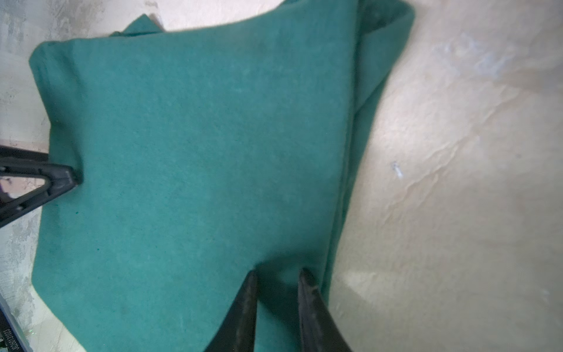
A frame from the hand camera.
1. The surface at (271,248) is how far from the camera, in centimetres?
About 9.9 centimetres.
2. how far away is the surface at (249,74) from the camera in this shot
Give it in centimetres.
About 9.5 centimetres.
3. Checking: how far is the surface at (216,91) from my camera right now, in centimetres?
About 10.2 centimetres.
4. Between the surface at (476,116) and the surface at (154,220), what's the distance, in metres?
About 0.165 metres.
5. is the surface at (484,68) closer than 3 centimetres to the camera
No.
